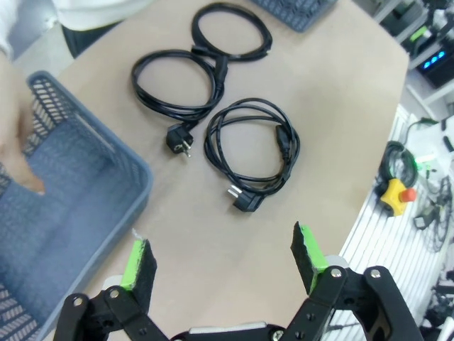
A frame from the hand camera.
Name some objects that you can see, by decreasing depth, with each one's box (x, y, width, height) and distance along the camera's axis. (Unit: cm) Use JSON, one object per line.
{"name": "black power cable", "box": [377, 141, 41, 55], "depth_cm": 68.7}
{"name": "black power cable", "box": [192, 3, 80, 58], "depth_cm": 44.1}
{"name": "black power cable", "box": [204, 98, 96, 114], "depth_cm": 38.3}
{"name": "black power cable", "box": [131, 50, 97, 106], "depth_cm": 36.7}
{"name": "blue-gray plastic basket", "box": [0, 72, 152, 269], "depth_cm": 31.2}

